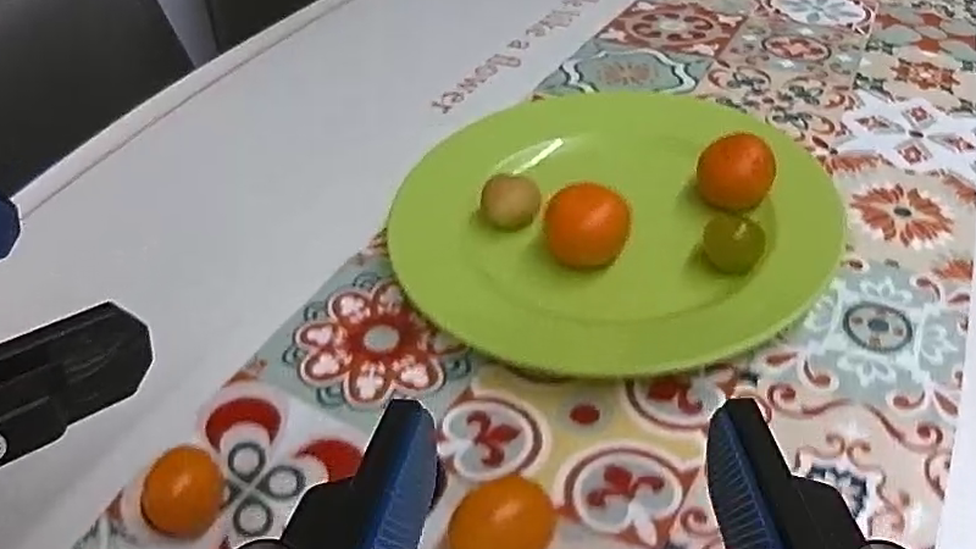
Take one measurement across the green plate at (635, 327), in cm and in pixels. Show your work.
Physical span: about 21.5 cm
Edge pixels: (384, 236), (846, 236)
Span in pixels = 846 - 384 = 462 px
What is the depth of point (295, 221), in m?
0.399
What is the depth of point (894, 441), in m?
0.263
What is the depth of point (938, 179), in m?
0.399
